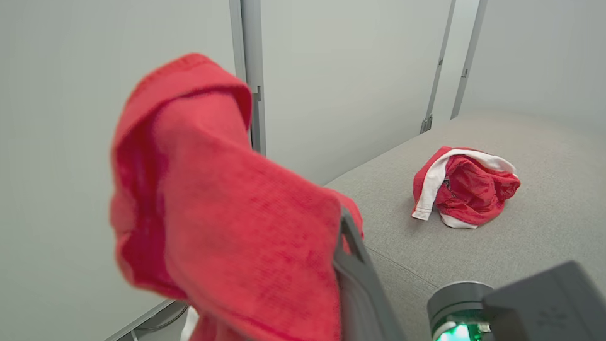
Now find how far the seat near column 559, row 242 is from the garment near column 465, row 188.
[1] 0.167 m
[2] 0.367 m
1

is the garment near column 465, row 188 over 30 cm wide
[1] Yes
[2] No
2

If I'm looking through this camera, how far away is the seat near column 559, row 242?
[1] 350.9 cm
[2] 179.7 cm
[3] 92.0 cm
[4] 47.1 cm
4

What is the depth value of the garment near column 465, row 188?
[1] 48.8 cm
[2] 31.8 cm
1

